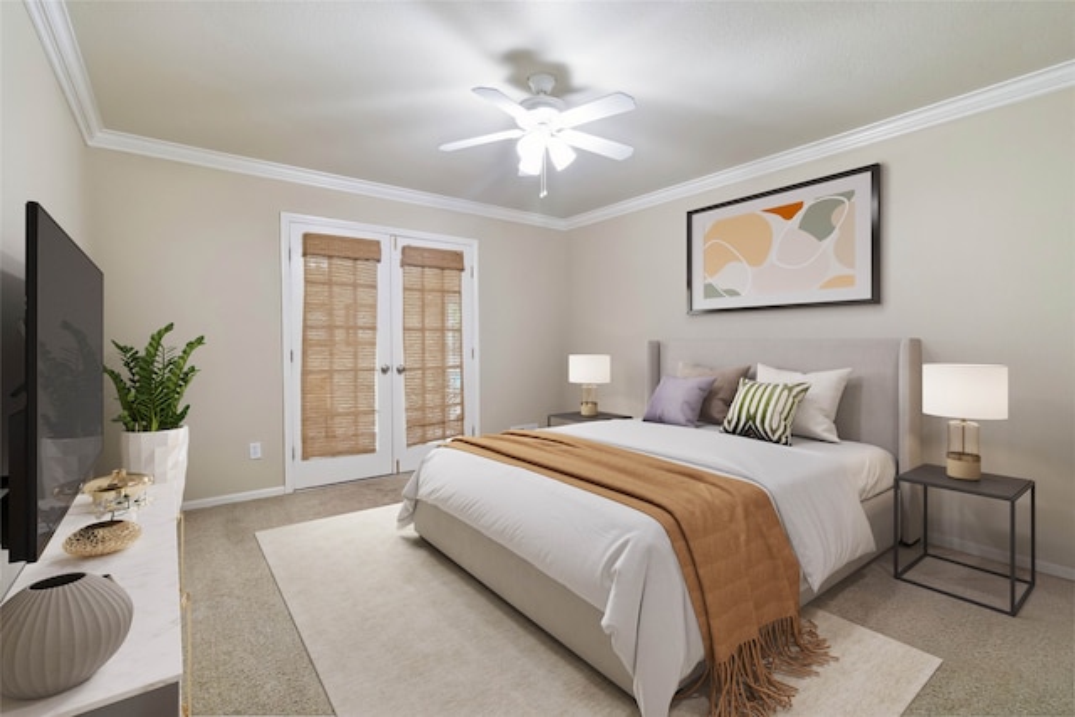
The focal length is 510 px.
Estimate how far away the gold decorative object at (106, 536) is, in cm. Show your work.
Edges: (62, 544), (140, 533)
Physical span ≈ 23.6 cm
Span in pixels = √((140 - 62)² + (544 - 533)²) = 79 px
Depth = focal length × physical span / span in pixels = 510 × 23.6 / 79 = 152.4 cm
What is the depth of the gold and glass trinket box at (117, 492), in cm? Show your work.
Edges: (91, 503), (151, 476)
Physical span ≈ 24.0 cm
Span in pixels = √((151 - 91)² + (503 - 476)²) = 66 px
Depth = focal length × physical span / span in pixels = 510 × 24.0 / 66 = 185.5 cm
